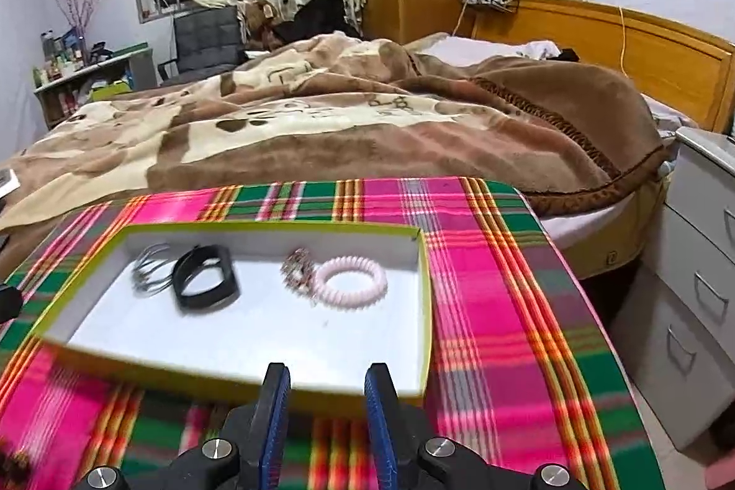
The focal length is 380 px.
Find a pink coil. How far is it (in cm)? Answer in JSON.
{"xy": [328, 295], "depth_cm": 27.9}
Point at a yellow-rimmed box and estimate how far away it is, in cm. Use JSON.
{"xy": [104, 329], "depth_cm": 27.4}
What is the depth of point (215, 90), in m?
1.11
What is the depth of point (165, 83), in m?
1.89
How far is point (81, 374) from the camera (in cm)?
23.9
